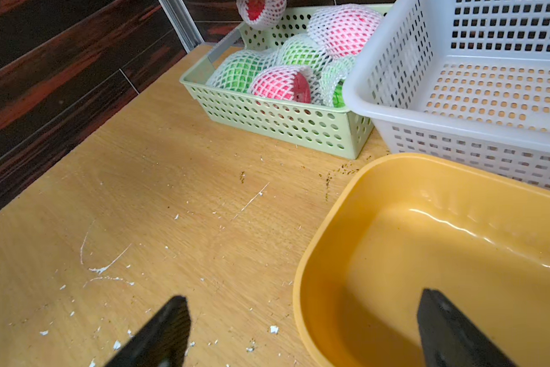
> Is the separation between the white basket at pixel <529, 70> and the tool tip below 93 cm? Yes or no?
yes
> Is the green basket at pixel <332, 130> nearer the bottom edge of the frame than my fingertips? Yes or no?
no
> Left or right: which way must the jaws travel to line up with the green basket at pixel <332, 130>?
right
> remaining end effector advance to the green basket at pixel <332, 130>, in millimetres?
approximately 230 mm
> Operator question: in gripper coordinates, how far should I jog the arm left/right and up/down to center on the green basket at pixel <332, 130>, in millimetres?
right 35 mm, then down 43 mm
